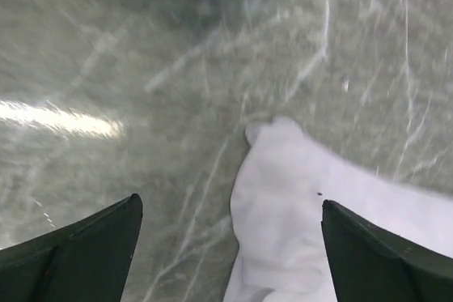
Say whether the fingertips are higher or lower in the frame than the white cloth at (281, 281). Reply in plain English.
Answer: In the frame, the fingertips appear higher than the white cloth at (281, 281).
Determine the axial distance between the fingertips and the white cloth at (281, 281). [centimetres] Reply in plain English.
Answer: The remaining forward travel before the fingers are even with the white cloth is 2.3 cm.
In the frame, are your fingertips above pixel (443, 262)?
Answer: Yes.
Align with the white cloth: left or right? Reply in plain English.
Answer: To reach the white cloth, the hand has to go right.
